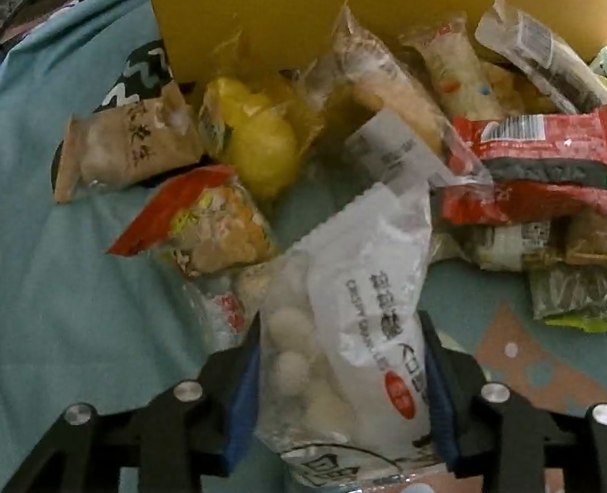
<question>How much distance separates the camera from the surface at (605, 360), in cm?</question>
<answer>around 14.5 centimetres</answer>
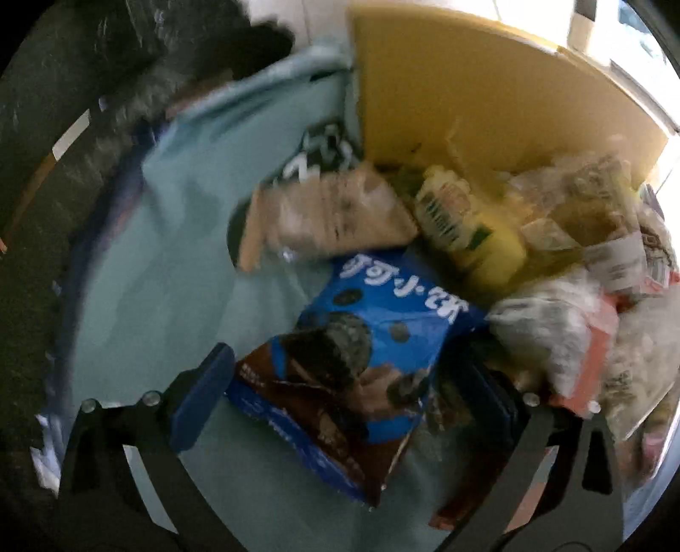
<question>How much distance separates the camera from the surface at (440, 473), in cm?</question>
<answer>around 9.0 centimetres</answer>
